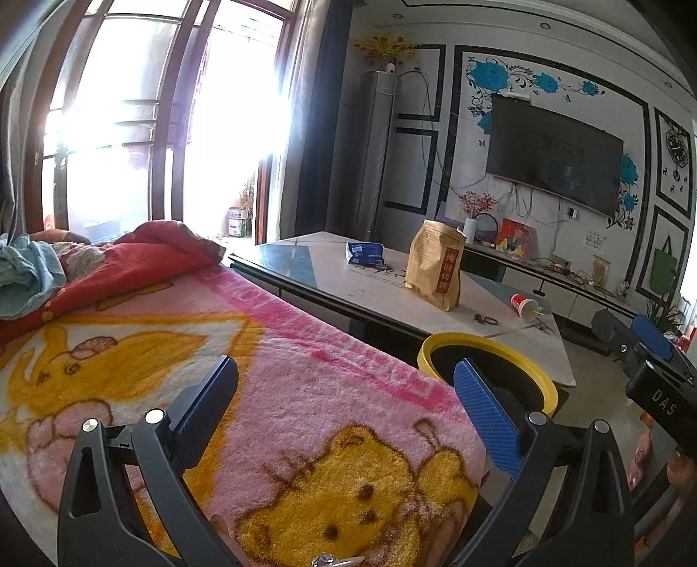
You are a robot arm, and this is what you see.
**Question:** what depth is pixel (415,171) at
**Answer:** The depth of pixel (415,171) is 2.275 m.

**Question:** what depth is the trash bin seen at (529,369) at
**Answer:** The depth of the trash bin seen at (529,369) is 0.425 m.

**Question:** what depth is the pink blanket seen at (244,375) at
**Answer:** The depth of the pink blanket seen at (244,375) is 0.271 m.

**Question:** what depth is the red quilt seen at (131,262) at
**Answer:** The depth of the red quilt seen at (131,262) is 0.393 m.

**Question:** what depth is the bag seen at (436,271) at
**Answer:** The depth of the bag seen at (436,271) is 0.785 m.

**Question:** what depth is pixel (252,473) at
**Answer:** The depth of pixel (252,473) is 0.165 m.

